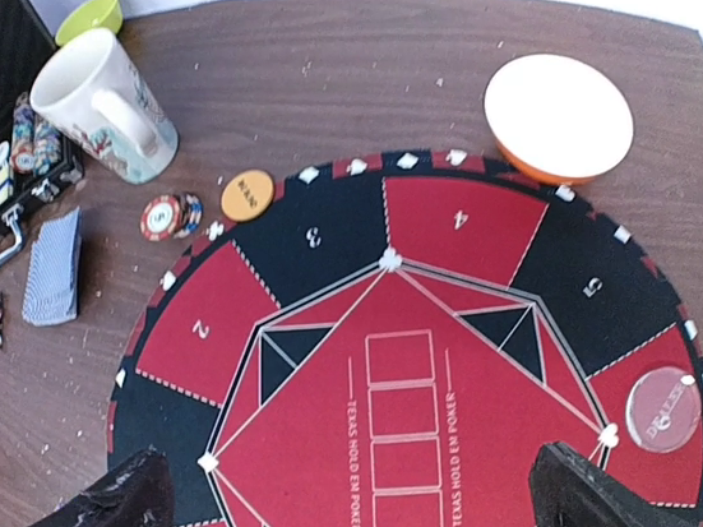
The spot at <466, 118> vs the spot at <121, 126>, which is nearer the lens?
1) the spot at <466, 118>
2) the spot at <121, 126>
2
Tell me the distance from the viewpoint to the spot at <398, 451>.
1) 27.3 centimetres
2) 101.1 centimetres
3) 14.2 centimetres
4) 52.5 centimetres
1
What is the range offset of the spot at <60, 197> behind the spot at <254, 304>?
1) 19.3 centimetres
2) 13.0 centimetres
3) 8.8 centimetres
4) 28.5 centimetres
3
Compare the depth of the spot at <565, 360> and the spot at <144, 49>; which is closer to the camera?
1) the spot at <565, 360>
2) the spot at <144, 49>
1
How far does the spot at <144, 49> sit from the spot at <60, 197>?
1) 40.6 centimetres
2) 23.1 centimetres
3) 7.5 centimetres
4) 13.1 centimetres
2
